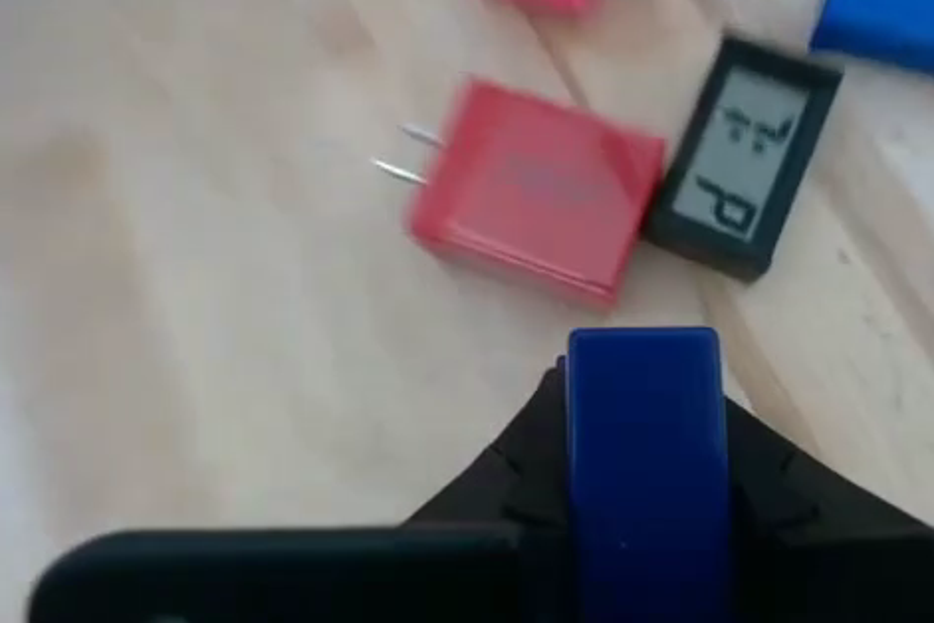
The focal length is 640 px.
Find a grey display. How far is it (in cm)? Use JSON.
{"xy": [740, 153], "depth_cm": 17.6}
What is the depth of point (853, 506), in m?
0.062
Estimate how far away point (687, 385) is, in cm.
6.9
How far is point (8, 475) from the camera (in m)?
0.183
